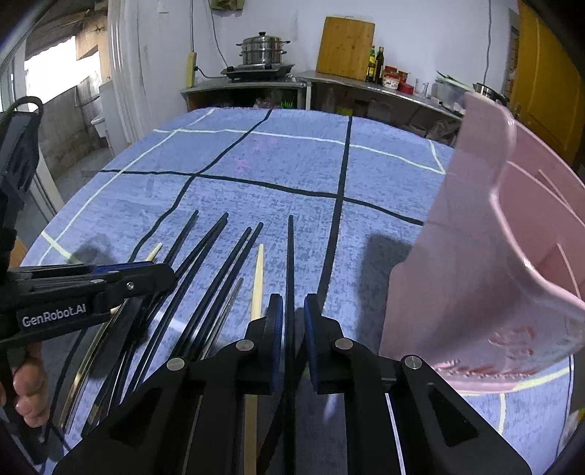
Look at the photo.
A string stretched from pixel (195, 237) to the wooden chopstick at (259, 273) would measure 7.0 cm.
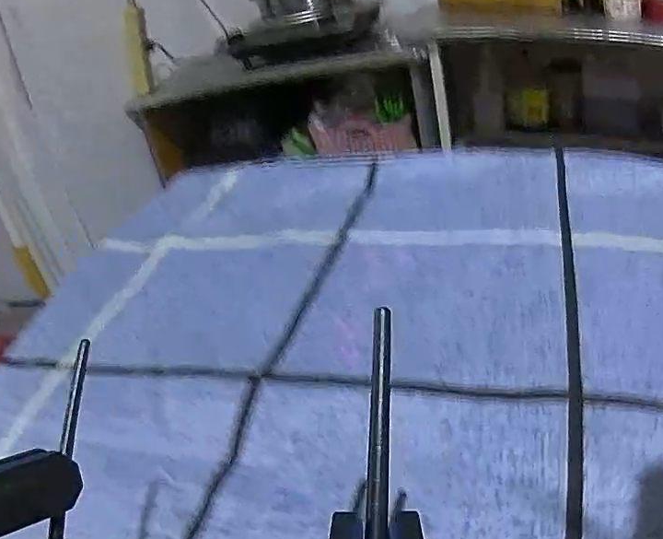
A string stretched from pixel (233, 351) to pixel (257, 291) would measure 6.2 cm.
